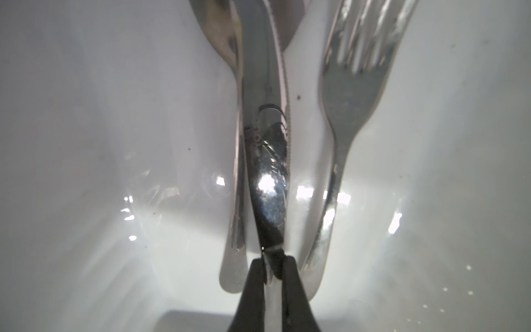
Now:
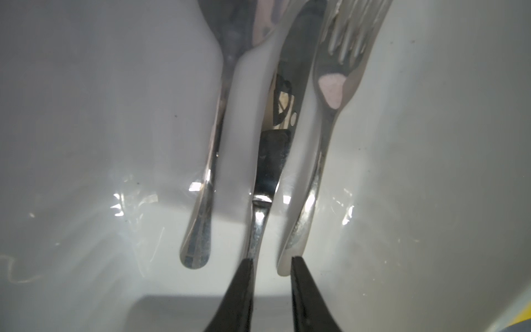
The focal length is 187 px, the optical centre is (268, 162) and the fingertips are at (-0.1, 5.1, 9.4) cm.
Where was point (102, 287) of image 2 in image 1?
[127, 308]
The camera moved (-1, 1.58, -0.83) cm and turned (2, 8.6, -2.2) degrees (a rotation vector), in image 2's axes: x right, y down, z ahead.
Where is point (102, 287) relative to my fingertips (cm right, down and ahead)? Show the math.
Match in image 1: (127, 308)
Lens distortion: small
Corrected for the turn = (127, 308) rotated by (-2, -8.6, 2.2) degrees = (64, 334)
Shift in y = 334 - 287 = 47 px
Pixels from centre = 334 - 162 = 172 px
Depth = (focal length · move down - pixels from centre · move ahead) / shift = (187 · 1.58 - 172 · (-0.83)) / 47 = (295.46 - (-142.76)) / 47 = 438.22 / 47 = 9.3 cm
Right of the camera ≈ -8.3 cm
Down from the camera ≈ 5.8 cm
From the fingertips = (right, down, depth) - fingertips = (-8.3, 5.8, 9.3) - (-0.1, 5.1, 9.4) = (-8.2, 0.7, -0.1) cm
Would closing now pinch that exact spot? no
